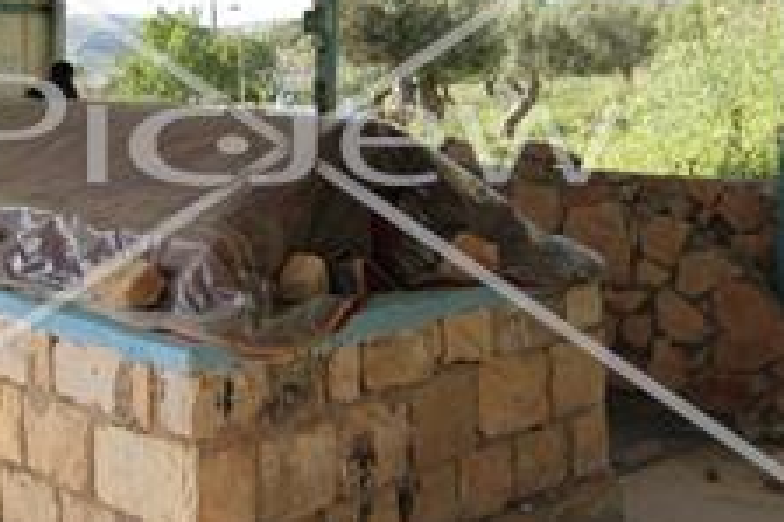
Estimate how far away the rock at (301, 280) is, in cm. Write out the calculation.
Edges: (278, 277), (330, 278)
Physical size ≈ 16.5 cm
Apparent size = sqrt((330 - 278)^2 + (278 - 277)^2) = 52 px
Focal length ≈ 1150 px
Distance from the camera = focal length * physical size / apparent size = 1150 * 16.5 / 52 = 364.9 cm
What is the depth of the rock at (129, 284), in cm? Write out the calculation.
Edges: (93, 288), (165, 288)
Physical size ≈ 22.1 cm
Apparent size = 165 - 93 = 72 px
Distance from the camera = focal length * physical size / apparent size = 1150 * 22.1 / 72 = 353.0 cm
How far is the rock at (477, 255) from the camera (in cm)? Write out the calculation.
Edges: (443, 259), (501, 259)
Physical size ≈ 20.6 cm
Apparent size = 501 - 443 = 58 px
Distance from the camera = focal length * physical size / apparent size = 1150 * 20.6 / 58 = 408.4 cm
